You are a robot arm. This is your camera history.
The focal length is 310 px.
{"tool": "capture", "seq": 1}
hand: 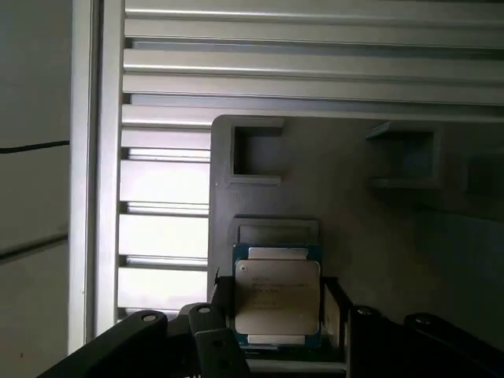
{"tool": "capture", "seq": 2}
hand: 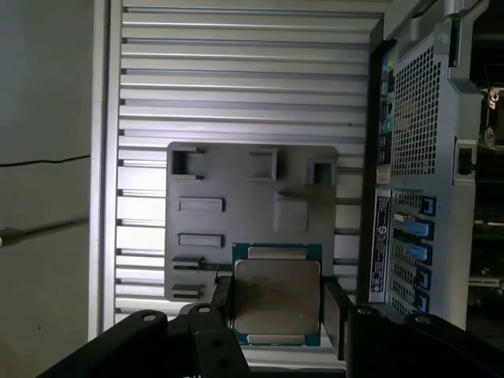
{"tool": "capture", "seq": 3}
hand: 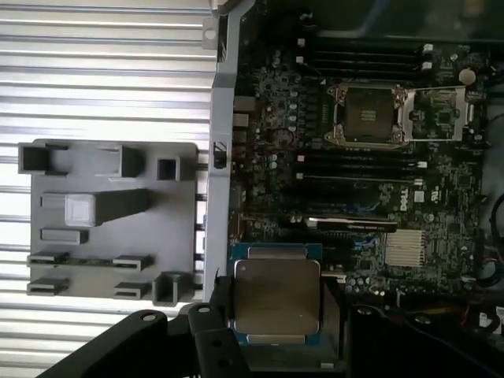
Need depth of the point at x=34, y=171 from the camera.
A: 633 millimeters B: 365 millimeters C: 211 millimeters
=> B
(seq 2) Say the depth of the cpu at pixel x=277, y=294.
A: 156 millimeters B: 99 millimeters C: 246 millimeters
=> A
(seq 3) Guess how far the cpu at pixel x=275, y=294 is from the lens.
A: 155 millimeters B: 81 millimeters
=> A
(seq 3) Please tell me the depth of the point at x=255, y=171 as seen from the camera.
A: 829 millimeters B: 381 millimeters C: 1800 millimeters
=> B
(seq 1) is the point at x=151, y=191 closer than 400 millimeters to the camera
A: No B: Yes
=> B
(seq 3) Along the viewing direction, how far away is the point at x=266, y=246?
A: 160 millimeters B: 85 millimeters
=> A
